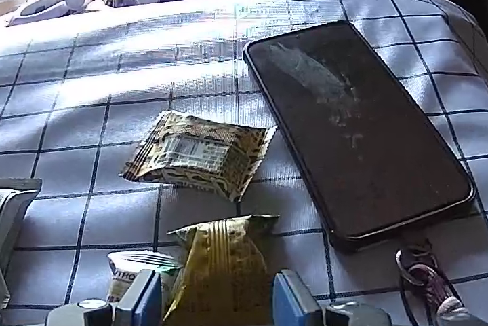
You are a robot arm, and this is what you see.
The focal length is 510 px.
1. The yellow patterned packet located at column 199, row 156 and the black phone located at column 355, row 129: distance? Round it. Reply in plain English.
Estimated: 8 cm.
2. Edge to edge, how wide is the yellow patterned packet located at column 199, row 156? Round it. Reply in plain English.
Somewhere near 4 cm.
3. What is the depth value of the yellow-green packet located at column 226, row 272? Round it. Reply in plain English.
Looks like 20 cm.
